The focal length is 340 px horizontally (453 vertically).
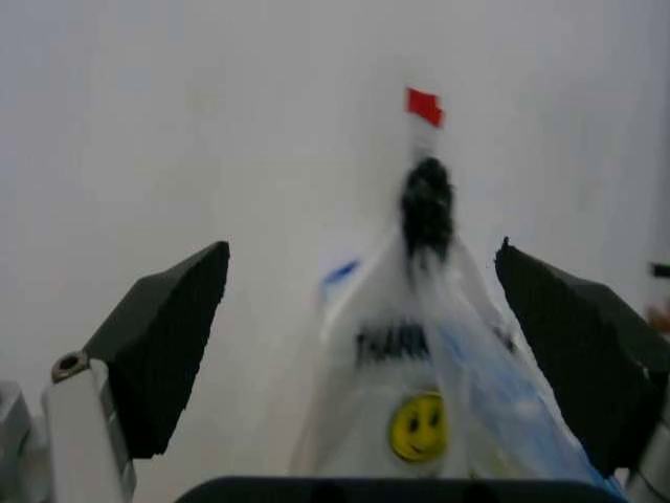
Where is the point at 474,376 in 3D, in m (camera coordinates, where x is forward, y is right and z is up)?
(0.444, 0.187, -0.119)

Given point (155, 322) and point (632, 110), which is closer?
point (155, 322)

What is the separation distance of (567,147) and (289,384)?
520 millimetres

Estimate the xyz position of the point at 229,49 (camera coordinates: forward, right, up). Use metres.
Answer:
(0.380, -0.115, 0.173)

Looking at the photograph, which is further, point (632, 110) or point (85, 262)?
point (632, 110)

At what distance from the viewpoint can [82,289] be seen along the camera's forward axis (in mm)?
343

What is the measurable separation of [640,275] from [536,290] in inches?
28.17

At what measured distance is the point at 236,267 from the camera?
0.390 meters

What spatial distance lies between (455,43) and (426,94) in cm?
7.5

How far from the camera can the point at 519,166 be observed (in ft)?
1.700

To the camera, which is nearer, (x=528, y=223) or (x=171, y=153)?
(x=171, y=153)

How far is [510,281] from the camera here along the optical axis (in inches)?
4.72

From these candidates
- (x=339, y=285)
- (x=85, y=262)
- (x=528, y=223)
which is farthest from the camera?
(x=528, y=223)

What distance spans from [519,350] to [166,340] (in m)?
0.460

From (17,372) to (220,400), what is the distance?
0.630 ft

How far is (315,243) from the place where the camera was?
41.8cm

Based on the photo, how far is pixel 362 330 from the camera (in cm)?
37.8

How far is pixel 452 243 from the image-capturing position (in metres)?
0.452

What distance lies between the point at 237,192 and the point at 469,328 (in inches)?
12.81

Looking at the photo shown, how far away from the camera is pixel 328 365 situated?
344mm

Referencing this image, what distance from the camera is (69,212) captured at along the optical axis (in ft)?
1.107

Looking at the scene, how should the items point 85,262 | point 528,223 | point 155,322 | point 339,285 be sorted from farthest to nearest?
point 528,223 > point 339,285 > point 85,262 > point 155,322

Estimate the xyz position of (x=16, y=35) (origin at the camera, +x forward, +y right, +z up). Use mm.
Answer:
(320, -298, 156)
